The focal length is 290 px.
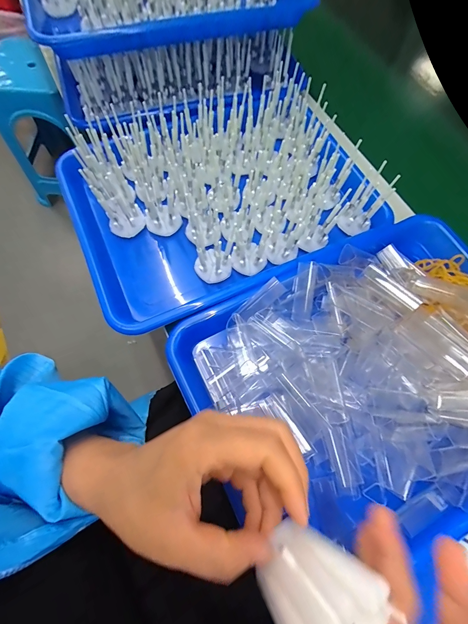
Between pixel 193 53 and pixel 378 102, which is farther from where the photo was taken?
pixel 378 102

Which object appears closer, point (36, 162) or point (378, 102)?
point (378, 102)

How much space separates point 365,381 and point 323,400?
0.041 m

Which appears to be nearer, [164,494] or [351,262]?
[164,494]

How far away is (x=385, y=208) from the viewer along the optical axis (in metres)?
0.320

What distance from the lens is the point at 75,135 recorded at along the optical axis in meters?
0.304

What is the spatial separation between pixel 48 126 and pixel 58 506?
1.474m

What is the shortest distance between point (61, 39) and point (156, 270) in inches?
9.64

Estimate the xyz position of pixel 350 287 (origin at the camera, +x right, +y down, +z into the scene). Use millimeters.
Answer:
(110, -23, 273)

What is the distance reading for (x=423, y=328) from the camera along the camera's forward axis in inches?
10.40

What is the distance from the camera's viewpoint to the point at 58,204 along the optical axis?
1325 mm

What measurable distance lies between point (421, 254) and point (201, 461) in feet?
1.062

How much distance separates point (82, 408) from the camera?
21.9cm

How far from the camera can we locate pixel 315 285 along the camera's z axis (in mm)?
271

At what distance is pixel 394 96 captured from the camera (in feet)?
4.030

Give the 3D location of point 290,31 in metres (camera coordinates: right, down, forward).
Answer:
(0.071, -0.357, 0.367)

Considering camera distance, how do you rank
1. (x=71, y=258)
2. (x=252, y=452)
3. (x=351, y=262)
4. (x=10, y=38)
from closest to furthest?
1. (x=252, y=452)
2. (x=351, y=262)
3. (x=10, y=38)
4. (x=71, y=258)

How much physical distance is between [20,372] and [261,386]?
0.744ft

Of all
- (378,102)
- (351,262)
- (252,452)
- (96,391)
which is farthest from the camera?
(378,102)

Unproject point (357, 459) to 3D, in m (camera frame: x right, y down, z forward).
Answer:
(0.101, 0.121, 0.238)

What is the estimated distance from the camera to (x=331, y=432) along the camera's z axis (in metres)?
0.238

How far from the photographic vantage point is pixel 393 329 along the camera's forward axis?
26.5 centimetres

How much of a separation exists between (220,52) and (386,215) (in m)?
0.300
